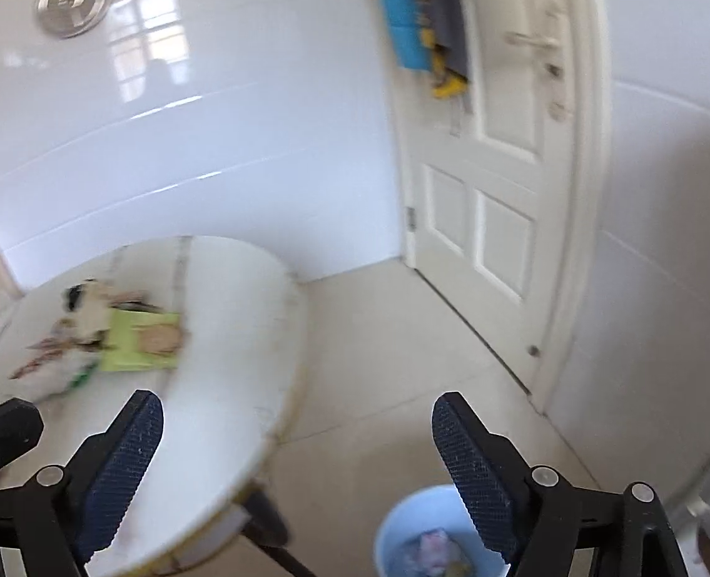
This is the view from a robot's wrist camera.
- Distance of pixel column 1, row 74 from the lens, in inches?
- Depth: 30.5 in.
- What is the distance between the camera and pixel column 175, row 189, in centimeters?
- Roughly 128.8 cm.
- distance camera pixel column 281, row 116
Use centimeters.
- Roughly 130.4 cm from the viewpoint.
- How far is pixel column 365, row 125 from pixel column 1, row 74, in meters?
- It's about 1.445 m.
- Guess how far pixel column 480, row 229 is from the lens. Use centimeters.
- I'd estimate 113.0 cm.
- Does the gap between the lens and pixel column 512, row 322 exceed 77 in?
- No.
